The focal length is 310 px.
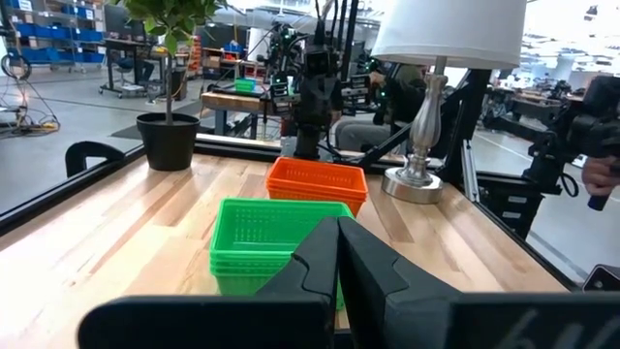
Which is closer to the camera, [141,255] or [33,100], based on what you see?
[141,255]

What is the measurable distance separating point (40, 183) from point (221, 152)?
236.6 cm

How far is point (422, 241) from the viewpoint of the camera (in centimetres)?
49.5

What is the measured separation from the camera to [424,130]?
63.3 cm

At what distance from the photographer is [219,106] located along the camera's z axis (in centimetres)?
175.2

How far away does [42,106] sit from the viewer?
403.3 cm

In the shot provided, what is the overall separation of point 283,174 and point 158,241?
22.2 cm

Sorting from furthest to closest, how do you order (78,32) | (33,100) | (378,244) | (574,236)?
(78,32)
(33,100)
(574,236)
(378,244)

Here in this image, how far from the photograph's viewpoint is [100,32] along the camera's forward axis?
493.7cm

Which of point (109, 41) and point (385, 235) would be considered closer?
point (385, 235)

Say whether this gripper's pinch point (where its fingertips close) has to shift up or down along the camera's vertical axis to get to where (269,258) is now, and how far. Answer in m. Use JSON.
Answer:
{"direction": "down", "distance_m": 0.057}

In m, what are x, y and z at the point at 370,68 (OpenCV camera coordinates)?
(0.121, -0.226, 0.650)

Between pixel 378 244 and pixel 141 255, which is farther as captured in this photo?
pixel 141 255

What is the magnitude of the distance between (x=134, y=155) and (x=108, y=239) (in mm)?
315

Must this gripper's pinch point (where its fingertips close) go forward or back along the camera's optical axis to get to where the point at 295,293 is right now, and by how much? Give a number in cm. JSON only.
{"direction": "back", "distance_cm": 5.3}

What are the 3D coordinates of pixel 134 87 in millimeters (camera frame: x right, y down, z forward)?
(-3007, -1510, 5261)

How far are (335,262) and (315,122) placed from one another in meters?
0.682

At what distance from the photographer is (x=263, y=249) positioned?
0.387 meters

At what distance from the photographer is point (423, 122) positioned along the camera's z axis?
0.632 meters

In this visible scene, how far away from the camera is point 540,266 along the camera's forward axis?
0.469m

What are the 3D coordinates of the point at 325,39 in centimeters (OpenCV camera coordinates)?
(2.8, -28.0, 63.5)

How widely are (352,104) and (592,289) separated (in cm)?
46.8

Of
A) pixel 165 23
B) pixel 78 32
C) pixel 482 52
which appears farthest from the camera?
pixel 78 32

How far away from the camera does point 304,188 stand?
454 millimetres

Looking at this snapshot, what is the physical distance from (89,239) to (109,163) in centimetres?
25.4

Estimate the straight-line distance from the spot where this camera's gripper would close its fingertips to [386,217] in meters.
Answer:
0.472

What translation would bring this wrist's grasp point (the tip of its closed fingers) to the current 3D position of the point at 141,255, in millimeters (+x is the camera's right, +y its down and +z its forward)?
(-219, 77, 272)
